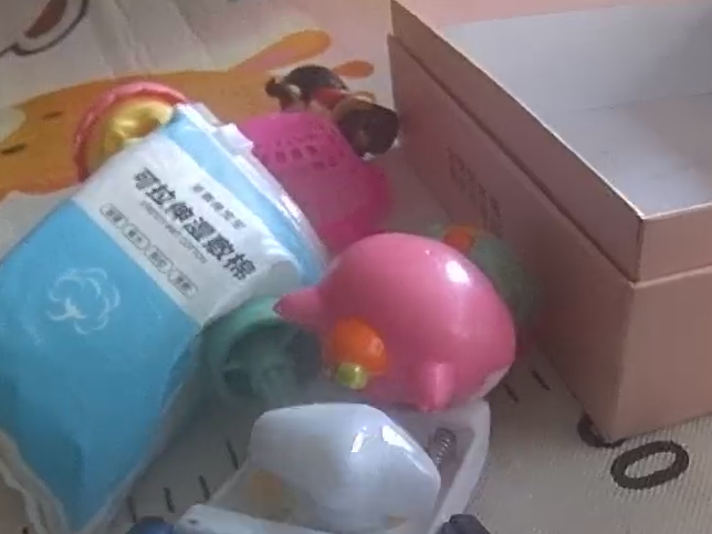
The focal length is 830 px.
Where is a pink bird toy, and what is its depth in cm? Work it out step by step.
Position in the image: (411, 312)
Edges: (344, 252), (478, 399)
Size in pixels = sqrt((478 - 344)^2 + (399 - 252)^2) = 199 px
True size: about 4.6 cm
Depth = focal length * true size / size in pixels = 830 * 4.6 / 199 = 19.2 cm
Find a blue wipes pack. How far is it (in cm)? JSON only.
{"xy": [102, 312], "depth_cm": 20.3}
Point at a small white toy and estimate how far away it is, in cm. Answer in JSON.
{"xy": [339, 478], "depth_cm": 14.1}
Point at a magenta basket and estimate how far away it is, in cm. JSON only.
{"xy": [312, 157], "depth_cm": 30.6}
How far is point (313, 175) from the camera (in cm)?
30.4
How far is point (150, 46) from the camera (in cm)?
53.4
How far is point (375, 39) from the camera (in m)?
0.481
